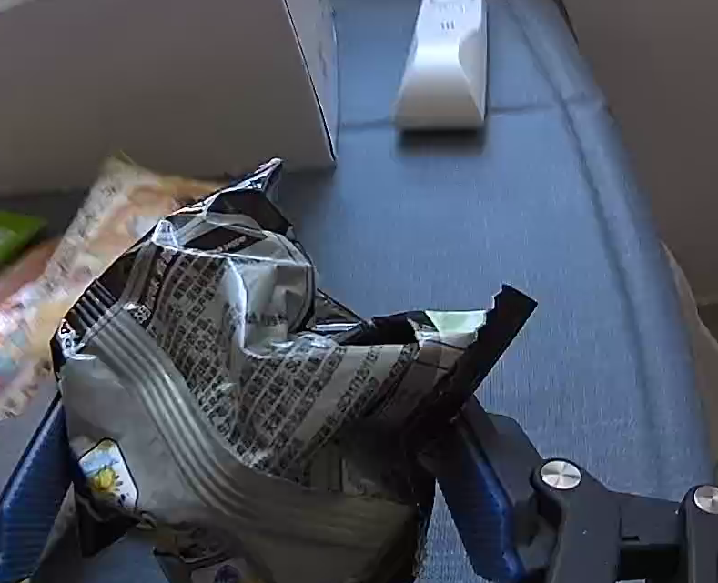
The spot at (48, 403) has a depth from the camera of 93 mm.
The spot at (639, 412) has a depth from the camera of 163 mm.
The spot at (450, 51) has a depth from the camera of 263 mm.
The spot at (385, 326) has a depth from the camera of 87 mm.
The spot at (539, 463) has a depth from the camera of 86 mm.
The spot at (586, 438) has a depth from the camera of 162 mm.
